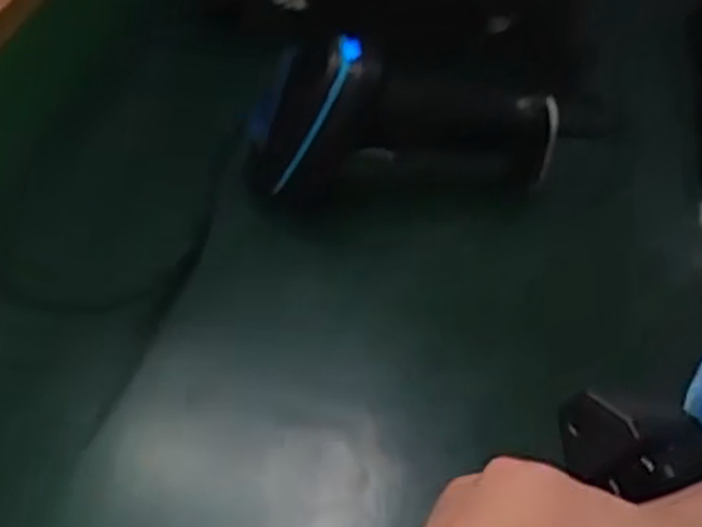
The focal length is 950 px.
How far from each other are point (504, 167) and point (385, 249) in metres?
0.086

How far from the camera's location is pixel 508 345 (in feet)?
1.912

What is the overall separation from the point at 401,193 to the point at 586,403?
0.207 meters

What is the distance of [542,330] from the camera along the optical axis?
1.929 feet

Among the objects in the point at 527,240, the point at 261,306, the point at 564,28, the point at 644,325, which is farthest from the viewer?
the point at 564,28

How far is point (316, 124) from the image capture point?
497 mm

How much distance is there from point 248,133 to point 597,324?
258 mm

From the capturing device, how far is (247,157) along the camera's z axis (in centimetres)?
52.2

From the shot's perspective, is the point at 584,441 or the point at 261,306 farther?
the point at 261,306

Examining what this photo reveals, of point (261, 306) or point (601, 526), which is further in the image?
point (261, 306)

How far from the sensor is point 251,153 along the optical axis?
52.1 centimetres

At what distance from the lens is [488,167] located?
0.551 metres

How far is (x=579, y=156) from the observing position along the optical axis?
56.5cm

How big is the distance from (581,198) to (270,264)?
0.200 m

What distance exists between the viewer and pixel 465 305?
564mm

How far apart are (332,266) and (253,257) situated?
0.151 ft

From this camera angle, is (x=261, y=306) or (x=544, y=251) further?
(x=544, y=251)

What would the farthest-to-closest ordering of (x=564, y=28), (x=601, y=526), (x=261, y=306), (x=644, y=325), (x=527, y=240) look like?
(x=564, y=28) → (x=644, y=325) → (x=527, y=240) → (x=261, y=306) → (x=601, y=526)

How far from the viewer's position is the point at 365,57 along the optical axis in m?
0.505

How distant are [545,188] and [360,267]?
122 millimetres

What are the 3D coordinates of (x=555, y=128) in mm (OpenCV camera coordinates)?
(118, -77, 544)

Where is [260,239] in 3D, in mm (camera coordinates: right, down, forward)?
(-49, -13, 511)

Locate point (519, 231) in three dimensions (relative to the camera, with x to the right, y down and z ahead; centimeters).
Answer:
(10.0, -1.9, 56.3)
